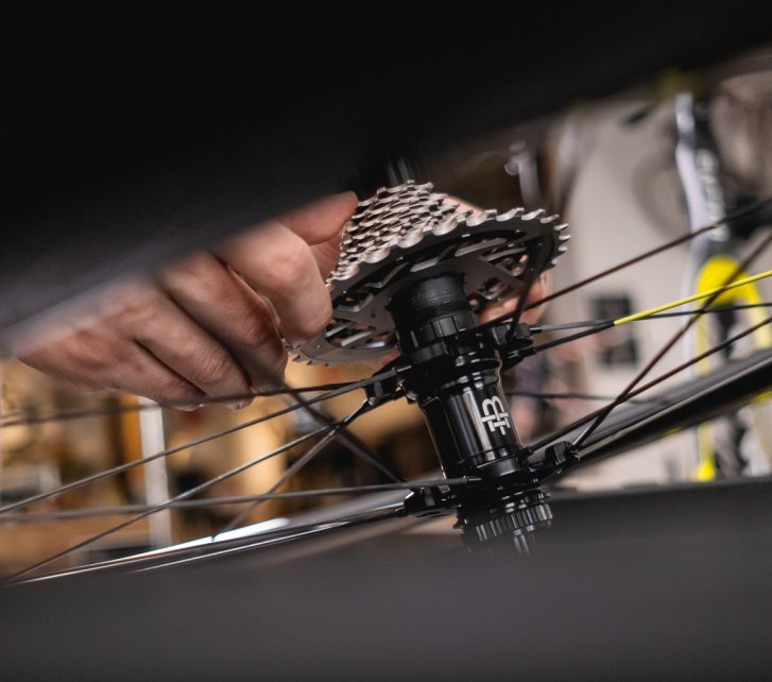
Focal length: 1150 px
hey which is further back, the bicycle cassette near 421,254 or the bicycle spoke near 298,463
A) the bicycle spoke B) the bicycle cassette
A)

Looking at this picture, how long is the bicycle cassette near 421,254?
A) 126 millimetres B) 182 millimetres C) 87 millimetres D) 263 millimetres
A)

